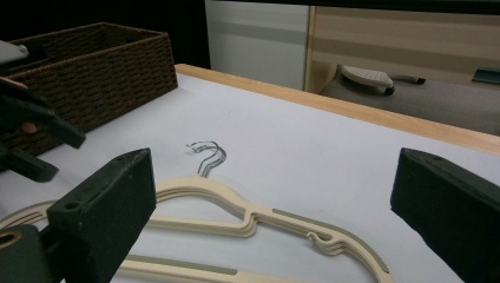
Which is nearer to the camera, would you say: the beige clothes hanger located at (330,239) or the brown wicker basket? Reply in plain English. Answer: Should be the beige clothes hanger.
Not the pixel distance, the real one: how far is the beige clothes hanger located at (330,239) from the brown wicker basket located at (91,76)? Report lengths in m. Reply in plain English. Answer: About 0.442 metres apart.
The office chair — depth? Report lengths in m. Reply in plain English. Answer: I'd estimate 1.795 metres.
